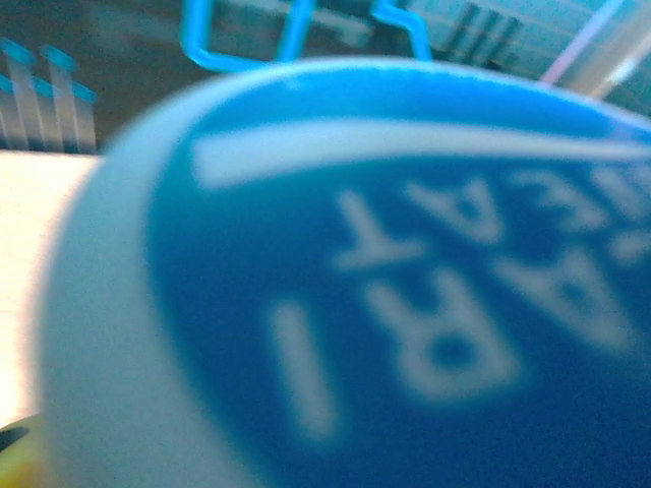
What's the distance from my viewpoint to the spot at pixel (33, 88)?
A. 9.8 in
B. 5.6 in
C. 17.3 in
C. 17.3 in
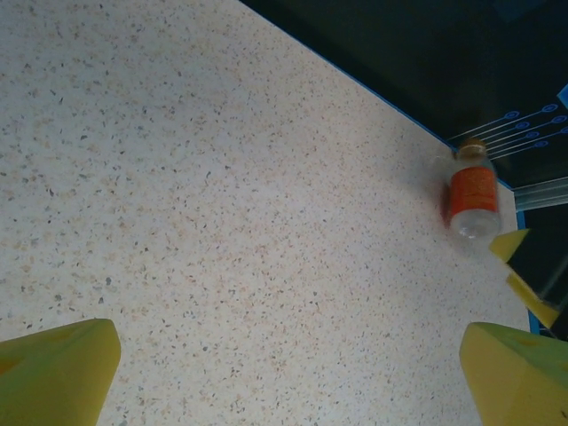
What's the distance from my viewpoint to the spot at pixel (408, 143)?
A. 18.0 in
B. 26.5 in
A. 18.0 in
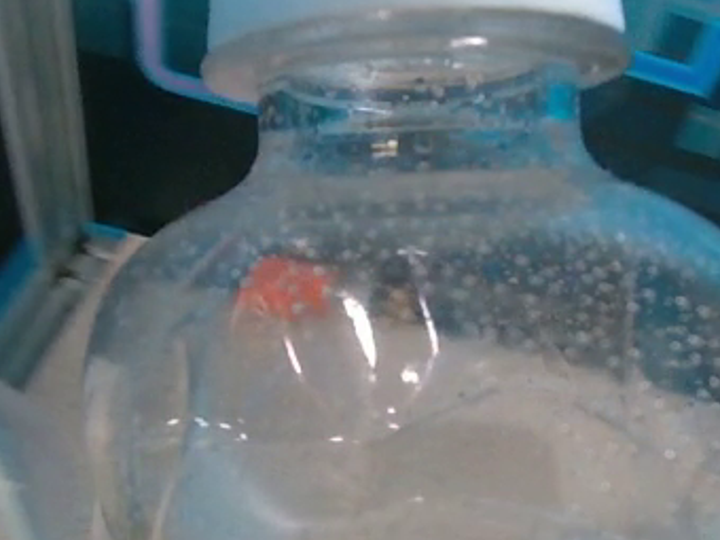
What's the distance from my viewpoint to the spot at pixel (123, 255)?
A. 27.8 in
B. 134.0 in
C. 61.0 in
A. 27.8 in
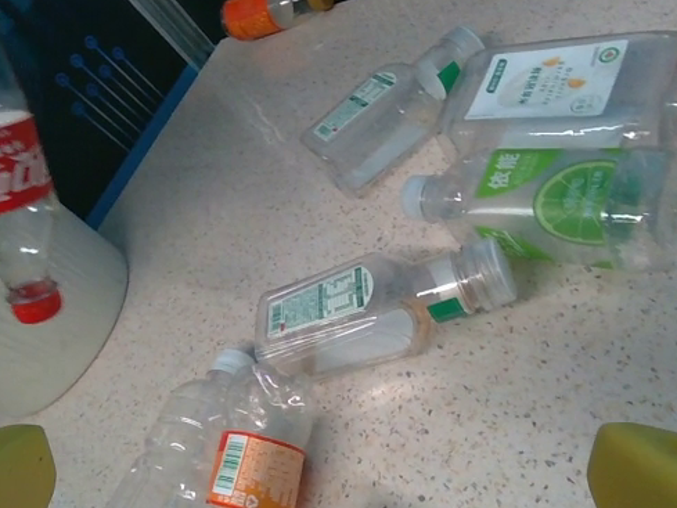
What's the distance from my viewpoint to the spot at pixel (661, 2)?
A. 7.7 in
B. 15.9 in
B. 15.9 in
